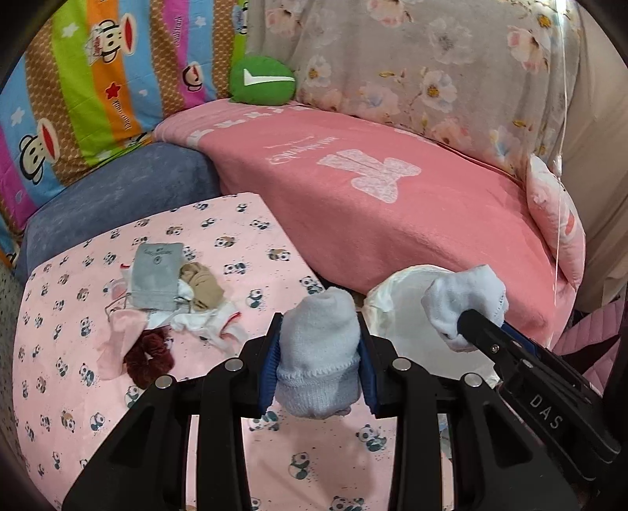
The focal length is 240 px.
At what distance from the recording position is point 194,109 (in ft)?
2.758

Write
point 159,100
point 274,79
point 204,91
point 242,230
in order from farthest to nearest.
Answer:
point 274,79, point 204,91, point 159,100, point 242,230

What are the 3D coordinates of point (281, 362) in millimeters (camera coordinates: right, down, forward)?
(-15, 41, 87)

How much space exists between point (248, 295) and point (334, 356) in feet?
0.885

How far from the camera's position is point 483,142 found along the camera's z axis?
0.724m

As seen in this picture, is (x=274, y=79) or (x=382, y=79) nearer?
(x=382, y=79)

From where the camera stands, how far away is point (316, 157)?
1.886 feet

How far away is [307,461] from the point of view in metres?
0.187

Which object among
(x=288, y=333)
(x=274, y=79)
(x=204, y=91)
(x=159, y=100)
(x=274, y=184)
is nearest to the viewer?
(x=288, y=333)

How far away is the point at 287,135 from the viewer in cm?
68.5

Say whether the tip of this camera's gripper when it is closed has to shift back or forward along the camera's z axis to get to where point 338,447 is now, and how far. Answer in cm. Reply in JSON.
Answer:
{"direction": "forward", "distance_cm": 7.1}

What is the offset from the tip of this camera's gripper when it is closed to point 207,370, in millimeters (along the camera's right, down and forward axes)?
(-135, 100, 115)

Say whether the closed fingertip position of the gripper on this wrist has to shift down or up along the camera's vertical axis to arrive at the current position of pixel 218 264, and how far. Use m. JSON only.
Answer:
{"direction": "up", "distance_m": 0.024}

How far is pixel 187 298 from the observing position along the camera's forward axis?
0.274 metres

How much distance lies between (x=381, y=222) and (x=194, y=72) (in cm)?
103.5

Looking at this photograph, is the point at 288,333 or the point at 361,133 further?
the point at 361,133

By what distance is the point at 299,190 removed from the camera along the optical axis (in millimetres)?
524

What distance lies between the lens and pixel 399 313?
444mm

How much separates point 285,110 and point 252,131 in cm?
34.4

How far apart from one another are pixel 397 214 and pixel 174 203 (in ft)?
2.119

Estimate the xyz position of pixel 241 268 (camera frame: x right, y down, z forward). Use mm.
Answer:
(-122, 16, 363)

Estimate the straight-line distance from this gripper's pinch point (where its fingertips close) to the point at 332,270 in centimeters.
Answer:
45.0

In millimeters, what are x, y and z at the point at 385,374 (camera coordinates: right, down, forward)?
(22, 39, 73)

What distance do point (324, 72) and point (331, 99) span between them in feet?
0.493

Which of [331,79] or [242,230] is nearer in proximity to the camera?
[242,230]

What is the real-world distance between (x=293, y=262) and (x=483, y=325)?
304mm

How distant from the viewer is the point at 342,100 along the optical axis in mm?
991
